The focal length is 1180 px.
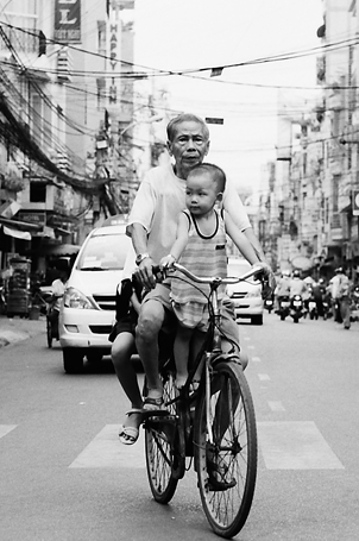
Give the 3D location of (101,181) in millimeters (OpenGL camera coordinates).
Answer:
(-3328, 3810, -50401)

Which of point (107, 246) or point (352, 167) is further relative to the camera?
point (352, 167)

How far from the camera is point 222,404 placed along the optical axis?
18.1 ft

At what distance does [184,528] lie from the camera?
565 centimetres

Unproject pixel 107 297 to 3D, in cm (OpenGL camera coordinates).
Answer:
(-92, -35, -1509)

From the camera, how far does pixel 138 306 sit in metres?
6.17

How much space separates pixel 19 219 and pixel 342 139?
32.1 metres

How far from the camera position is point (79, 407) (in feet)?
36.9

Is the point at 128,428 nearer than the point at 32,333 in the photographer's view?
Yes

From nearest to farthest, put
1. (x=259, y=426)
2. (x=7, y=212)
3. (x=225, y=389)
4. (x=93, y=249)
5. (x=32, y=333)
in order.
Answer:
(x=225, y=389) → (x=259, y=426) → (x=93, y=249) → (x=32, y=333) → (x=7, y=212)

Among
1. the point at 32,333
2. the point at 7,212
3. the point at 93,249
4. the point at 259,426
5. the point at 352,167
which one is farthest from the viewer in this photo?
the point at 352,167

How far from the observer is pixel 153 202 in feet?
20.3

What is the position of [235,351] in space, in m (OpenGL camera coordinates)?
(0.27, -0.39, -5.67)

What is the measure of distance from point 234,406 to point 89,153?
66.8 metres

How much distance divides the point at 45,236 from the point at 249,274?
132 feet

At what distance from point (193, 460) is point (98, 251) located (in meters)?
9.89

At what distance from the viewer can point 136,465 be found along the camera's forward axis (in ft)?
25.4

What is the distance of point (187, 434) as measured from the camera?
582 cm

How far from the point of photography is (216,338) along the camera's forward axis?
564 cm

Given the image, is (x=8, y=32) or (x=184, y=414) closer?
(x=184, y=414)

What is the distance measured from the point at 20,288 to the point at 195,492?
88.3 ft

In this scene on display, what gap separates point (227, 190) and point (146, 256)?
81 cm

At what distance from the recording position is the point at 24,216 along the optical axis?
46731 mm
